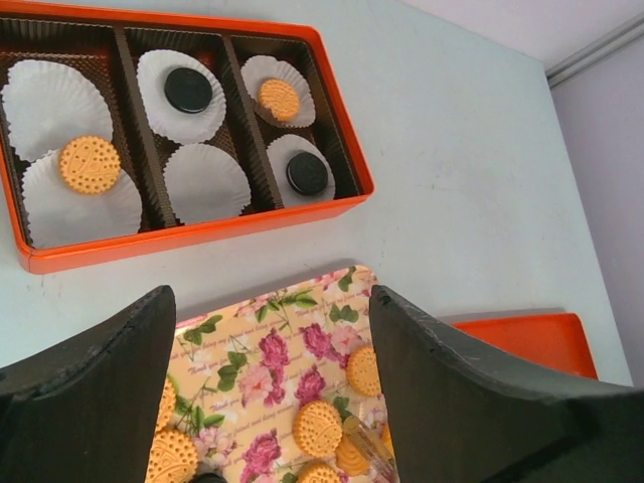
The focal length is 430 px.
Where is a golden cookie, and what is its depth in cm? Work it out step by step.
Position in the image: (88, 163)
Edges: (89, 136), (89, 193)
Apparent span = 193 - 136 = 57 px
True span ≈ 4.6 cm
Depth = focal length · true span / apparent span = 430 · 4.6 / 57 = 34.7 cm
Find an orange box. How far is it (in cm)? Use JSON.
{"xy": [251, 37], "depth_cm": 43.5}
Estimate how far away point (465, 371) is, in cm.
7.6
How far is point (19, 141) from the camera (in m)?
0.331
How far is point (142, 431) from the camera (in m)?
0.111
